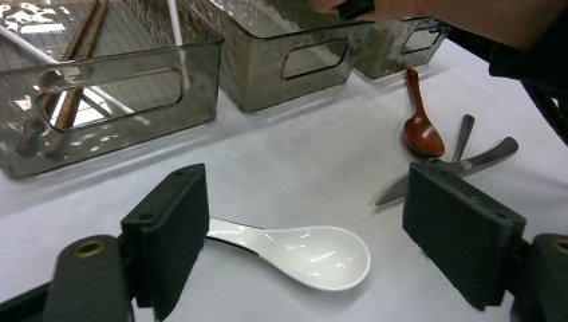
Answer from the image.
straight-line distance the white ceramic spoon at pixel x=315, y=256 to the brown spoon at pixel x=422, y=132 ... 18 centimetres
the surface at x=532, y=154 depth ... 33 centimetres
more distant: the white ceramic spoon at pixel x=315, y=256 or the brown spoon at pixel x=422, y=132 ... The brown spoon
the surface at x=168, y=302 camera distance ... 7 centimetres
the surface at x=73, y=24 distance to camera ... 31 centimetres
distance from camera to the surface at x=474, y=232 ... 7 centimetres
